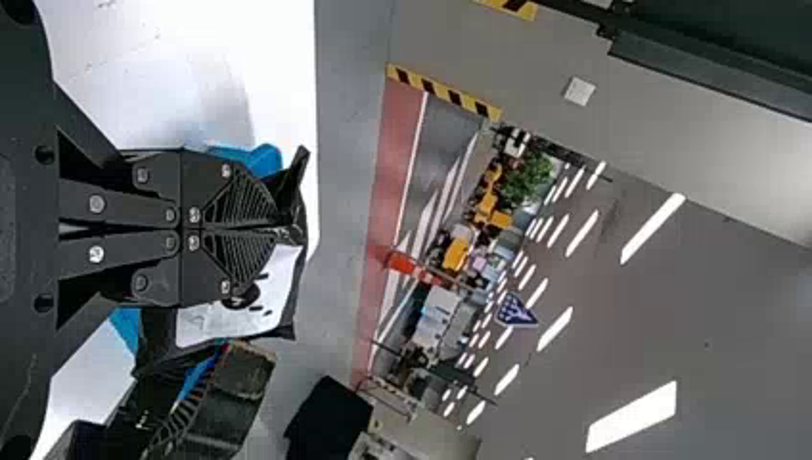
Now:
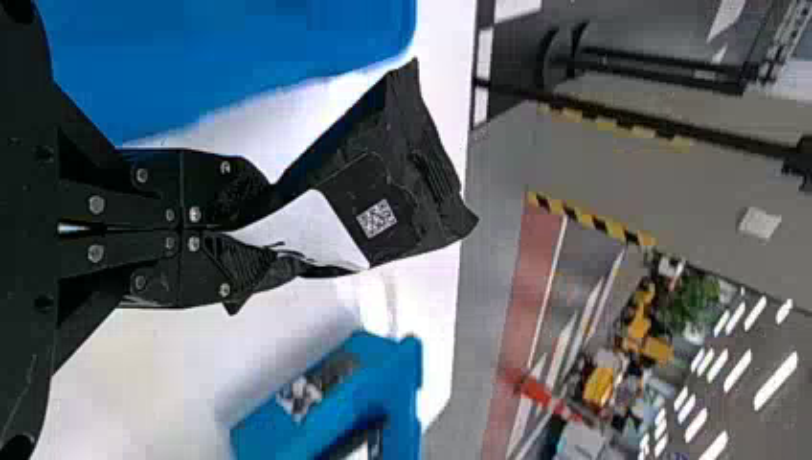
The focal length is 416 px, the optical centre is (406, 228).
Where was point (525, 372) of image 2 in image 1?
[392, 248]
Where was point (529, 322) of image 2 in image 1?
[393, 203]
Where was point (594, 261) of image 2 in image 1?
[452, 144]
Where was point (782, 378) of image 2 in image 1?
[586, 231]
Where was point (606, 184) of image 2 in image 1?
[459, 58]
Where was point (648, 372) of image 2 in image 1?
[494, 242]
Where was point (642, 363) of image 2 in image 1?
[489, 234]
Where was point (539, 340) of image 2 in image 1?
[403, 219]
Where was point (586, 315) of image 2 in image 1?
[445, 195]
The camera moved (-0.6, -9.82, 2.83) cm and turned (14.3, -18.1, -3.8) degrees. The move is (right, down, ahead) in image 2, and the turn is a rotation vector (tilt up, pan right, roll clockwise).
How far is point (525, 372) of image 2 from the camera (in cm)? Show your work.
Same point in image 1: (392, 248)
Lens distortion: small
Without the rotation = (392, 248) rotated by (-14.3, 18.1, 3.8) degrees = (525, 363)
Shift in y = 363 − 372 = -9 px, too small to triangulate
Estimated depth ≈ 483.0 cm
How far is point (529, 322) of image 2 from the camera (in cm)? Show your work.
Same point in image 1: (393, 203)
Lens distortion: small
Without the rotation = (393, 203) rotated by (-14.3, 18.1, 3.8) degrees = (527, 314)
Shift in y = 314 − 322 = -8 px, too small to triangulate
Estimated depth ≈ 412.5 cm
